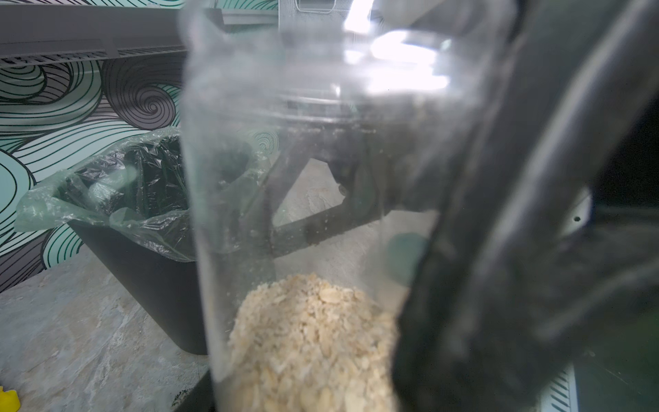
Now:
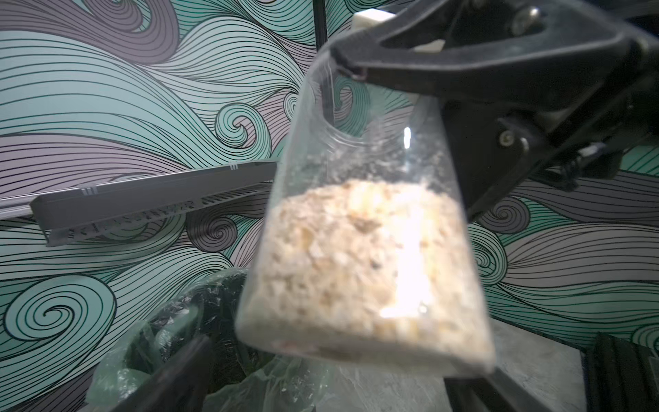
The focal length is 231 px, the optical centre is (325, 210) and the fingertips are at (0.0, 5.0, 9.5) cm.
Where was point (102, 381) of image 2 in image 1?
[28, 209]
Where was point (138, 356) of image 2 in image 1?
[70, 200]
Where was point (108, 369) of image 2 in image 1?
[33, 201]
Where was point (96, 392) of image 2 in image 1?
[24, 219]
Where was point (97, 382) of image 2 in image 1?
[23, 211]
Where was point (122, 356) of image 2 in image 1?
[48, 194]
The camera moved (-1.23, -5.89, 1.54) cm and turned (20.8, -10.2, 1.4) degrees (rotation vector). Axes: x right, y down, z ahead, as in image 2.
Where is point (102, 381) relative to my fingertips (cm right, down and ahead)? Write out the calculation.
Match in image 1: (28, 209)
Lens distortion: small, but non-square pixels can throw off triangulation
Depth: about 20.0 cm
Right of the camera: about -19.3 cm
Down from the camera: about 13.9 cm
Offset = (right, down, depth) - fingertips = (-19.3, 13.9, 20.0) - (0.0, 5.0, 9.5) = (-19.3, 8.9, 10.5) cm
Between the fingers? no
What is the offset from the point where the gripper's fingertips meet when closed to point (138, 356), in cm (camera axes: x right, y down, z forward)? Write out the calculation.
Match in image 1: (70, 200)
Lens distortion: small, but non-square pixels can throw off triangulation
Depth: about 24.7 cm
Right of the camera: about -20.0 cm
Down from the camera: about 14.7 cm
Offset = (right, down, depth) - fingertips = (-20.0, 14.7, 24.7) - (0.0, 5.0, 9.5) = (-20.0, 9.7, 15.2) cm
Between the fingers? no
